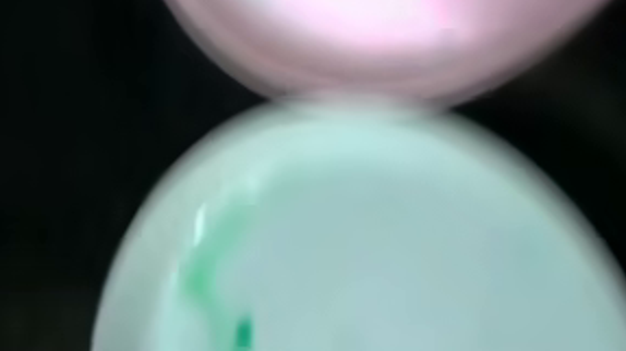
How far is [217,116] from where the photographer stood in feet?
0.787

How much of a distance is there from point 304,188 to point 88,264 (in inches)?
3.95

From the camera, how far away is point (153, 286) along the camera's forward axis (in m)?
0.241

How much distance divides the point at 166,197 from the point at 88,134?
55 millimetres

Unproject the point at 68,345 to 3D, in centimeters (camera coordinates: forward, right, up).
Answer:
(27.5, -9.4, -6.6)

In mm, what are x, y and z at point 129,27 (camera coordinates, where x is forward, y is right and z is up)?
(257, -65, 52)

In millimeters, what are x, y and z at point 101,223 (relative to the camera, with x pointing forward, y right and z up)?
(265, -78, -18)

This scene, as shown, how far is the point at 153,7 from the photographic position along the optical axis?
25.1cm

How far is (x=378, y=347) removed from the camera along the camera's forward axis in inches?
8.24

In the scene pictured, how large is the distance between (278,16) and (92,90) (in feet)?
0.272

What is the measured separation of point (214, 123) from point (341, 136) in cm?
5.4

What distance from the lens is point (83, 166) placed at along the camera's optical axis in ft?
0.881

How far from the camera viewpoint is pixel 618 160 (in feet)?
0.595

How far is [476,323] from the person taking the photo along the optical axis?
0.638 feet

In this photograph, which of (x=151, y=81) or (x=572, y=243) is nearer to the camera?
(x=572, y=243)

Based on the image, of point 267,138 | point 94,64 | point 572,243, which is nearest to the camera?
point 572,243

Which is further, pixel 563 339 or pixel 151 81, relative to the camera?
pixel 151 81

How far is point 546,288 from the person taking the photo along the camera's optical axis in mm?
185

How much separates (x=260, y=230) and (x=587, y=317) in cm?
10.3

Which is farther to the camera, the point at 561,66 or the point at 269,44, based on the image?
the point at 269,44

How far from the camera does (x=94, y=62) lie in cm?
26.4

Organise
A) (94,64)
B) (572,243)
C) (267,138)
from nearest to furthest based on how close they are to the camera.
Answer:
1. (572,243)
2. (267,138)
3. (94,64)

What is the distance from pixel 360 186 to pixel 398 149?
18 mm
